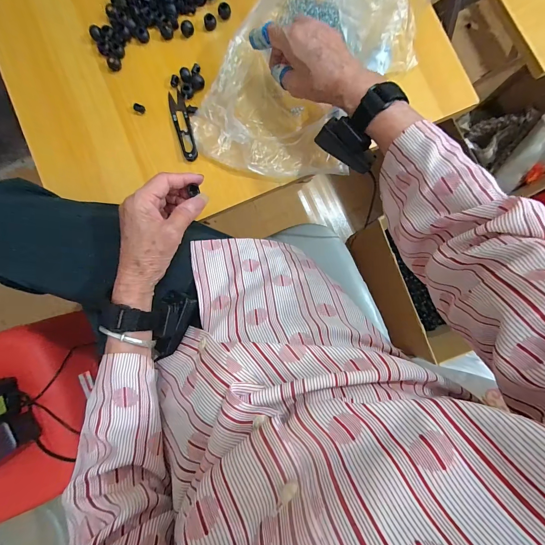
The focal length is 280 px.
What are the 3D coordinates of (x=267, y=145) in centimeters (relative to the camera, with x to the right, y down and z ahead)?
(-0.7, -17.2, 37.7)

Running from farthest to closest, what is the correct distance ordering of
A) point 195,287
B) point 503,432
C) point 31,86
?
point 31,86 > point 195,287 > point 503,432

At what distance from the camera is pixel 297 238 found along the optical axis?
508 mm

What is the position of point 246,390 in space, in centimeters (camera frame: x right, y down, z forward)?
(-2.0, 9.3, 22.0)

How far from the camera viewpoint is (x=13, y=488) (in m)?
0.601

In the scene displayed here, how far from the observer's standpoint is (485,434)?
0.476 feet

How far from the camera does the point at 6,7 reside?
395 mm

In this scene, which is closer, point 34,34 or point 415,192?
point 415,192

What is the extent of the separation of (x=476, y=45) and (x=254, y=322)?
1188mm

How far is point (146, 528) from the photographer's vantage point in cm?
21.1

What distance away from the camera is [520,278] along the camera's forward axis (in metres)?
0.184

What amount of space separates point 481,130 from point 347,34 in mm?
620

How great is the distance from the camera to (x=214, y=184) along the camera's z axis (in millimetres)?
377

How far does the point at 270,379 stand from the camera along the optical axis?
0.781 ft

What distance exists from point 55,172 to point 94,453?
0.346 m

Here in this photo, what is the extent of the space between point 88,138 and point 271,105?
25.2cm

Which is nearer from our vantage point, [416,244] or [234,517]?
[234,517]

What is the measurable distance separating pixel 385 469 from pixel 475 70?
1250 millimetres

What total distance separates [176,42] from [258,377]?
455mm

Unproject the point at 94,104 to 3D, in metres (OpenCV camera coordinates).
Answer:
(-0.247, -0.233, 0.387)

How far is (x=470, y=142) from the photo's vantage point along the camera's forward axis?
2.531ft

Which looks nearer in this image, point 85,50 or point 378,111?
point 378,111

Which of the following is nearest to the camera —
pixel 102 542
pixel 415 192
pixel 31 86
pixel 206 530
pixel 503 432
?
pixel 503 432
